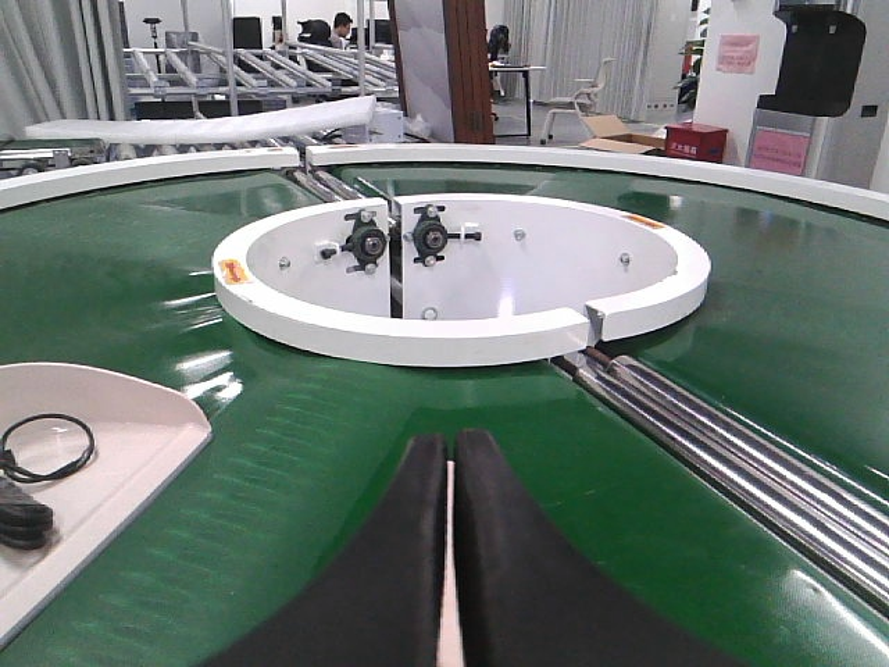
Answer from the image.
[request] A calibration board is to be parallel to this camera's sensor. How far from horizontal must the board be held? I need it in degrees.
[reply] 66°
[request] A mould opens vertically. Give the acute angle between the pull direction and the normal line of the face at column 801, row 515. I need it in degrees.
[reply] 1°
